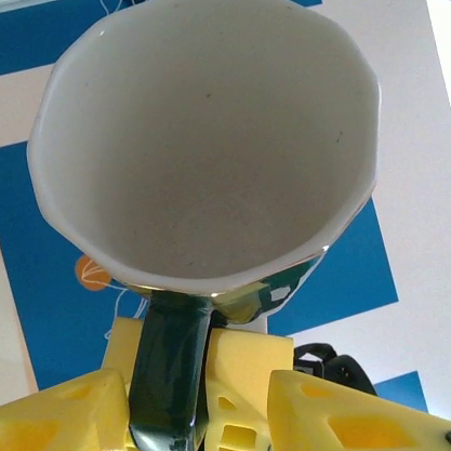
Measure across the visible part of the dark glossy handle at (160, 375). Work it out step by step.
Actual span: about 1.7 cm
Edge pixels: (133, 374), (203, 378)
Apparent span = sqrt((203 - 133)^2 + (378 - 374)^2) = 70 px
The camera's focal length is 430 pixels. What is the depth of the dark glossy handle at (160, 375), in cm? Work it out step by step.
Depth = focal length * actual span / apparent span = 430 * 1.7 / 70 = 10.4 cm
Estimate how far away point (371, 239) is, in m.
0.72
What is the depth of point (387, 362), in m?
0.72
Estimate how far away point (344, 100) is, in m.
0.10
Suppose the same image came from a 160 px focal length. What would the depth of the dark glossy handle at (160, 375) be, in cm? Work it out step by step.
Depth = focal length * actual span / apparent span = 160 * 1.7 / 70 = 3.9 cm
